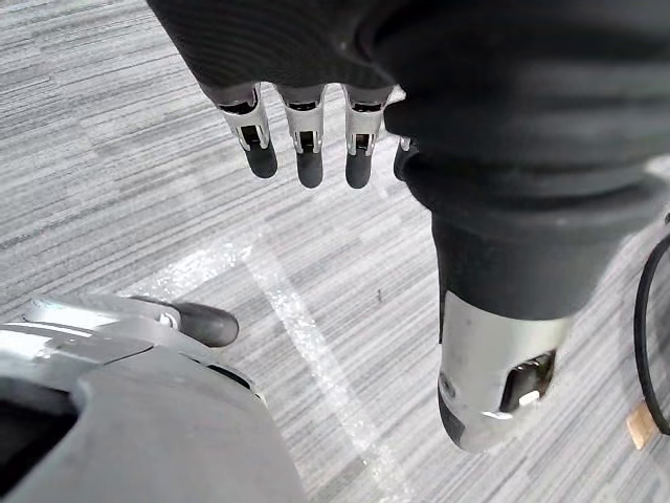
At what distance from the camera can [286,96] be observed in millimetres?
135

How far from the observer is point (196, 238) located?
550mm

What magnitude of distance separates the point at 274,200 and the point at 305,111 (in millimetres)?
471

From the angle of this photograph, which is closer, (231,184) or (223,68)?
(223,68)

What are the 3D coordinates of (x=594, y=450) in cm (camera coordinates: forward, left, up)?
(81.5, -64.9, -48.8)

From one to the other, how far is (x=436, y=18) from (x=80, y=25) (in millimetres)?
754

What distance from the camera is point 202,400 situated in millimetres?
179

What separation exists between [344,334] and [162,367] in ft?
1.475

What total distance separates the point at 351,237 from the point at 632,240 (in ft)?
2.961

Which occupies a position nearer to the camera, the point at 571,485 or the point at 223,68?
the point at 223,68

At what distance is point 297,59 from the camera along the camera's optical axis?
0.264 ft

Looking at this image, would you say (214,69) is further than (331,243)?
No

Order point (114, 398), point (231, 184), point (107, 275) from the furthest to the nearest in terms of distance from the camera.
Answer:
point (231, 184)
point (107, 275)
point (114, 398)

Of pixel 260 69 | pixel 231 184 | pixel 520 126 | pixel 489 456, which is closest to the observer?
pixel 520 126

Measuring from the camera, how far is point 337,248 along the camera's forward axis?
0.635 meters

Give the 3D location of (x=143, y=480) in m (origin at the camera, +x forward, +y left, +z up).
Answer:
(0.107, 0.067, -0.074)

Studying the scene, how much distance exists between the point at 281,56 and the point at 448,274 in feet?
0.225

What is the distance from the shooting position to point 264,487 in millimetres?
153

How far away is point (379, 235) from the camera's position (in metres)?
0.669

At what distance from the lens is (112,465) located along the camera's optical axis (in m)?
0.108

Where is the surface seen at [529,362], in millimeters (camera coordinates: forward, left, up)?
(75, -44, -24)

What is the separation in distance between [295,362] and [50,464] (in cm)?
50.7

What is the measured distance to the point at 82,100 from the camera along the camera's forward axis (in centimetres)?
51.6
